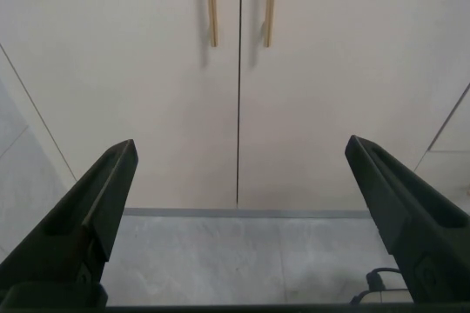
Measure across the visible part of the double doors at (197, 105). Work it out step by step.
Actual span ≈ 76.1 cm
Edge pixels: (35, 105), (454, 105)
Span in the image = 454 - 35 = 419 px
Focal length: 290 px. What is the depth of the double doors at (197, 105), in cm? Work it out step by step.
Depth = focal length * actual span / span in the image = 290 * 76.1 / 419 = 52.7 cm
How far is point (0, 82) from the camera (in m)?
0.48
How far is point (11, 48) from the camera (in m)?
0.45
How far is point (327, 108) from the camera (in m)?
0.51
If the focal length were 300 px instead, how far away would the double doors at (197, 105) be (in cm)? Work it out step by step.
Depth = focal length * actual span / span in the image = 300 * 76.1 / 419 = 54.5 cm
